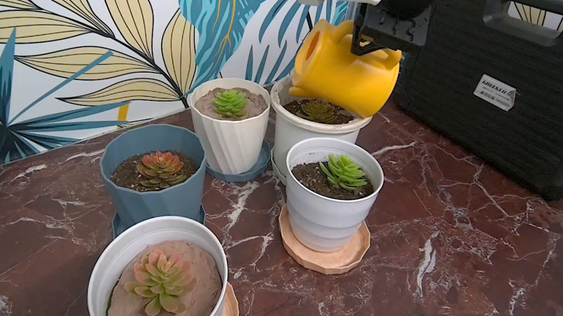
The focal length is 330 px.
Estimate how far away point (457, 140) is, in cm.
70.2
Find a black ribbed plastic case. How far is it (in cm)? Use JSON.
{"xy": [539, 95], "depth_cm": 55.7}
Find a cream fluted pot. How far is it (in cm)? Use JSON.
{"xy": [228, 146], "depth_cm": 53.9}
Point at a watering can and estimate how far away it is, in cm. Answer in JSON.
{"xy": [345, 80], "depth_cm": 44.6}
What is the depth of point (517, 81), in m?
0.577
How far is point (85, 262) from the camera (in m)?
0.455
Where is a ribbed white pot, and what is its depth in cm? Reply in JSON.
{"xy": [330, 217], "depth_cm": 41.6}
